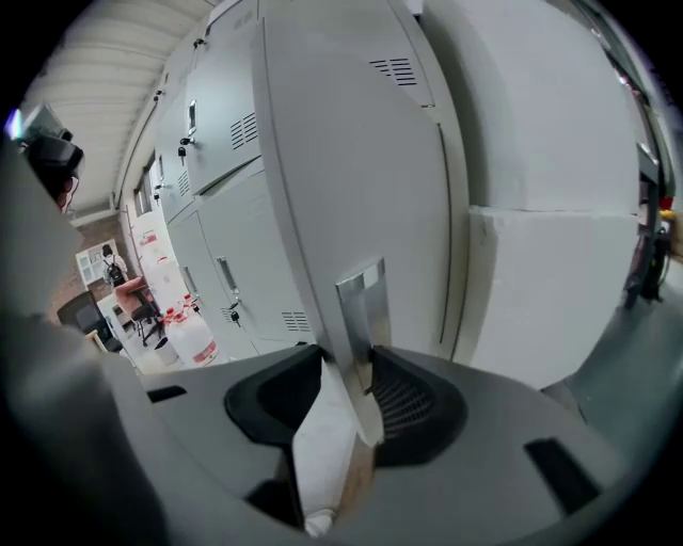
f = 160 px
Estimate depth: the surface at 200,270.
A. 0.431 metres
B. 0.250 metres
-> A.
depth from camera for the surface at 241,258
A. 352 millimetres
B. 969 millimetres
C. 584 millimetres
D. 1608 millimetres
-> A.
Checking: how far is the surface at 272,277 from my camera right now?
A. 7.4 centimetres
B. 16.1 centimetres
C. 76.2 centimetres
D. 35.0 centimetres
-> D.
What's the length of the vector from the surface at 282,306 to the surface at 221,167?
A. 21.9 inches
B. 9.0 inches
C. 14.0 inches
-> C.
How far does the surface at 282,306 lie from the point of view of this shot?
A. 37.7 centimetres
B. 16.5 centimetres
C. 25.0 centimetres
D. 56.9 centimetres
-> A.
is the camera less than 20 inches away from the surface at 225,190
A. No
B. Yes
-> B.
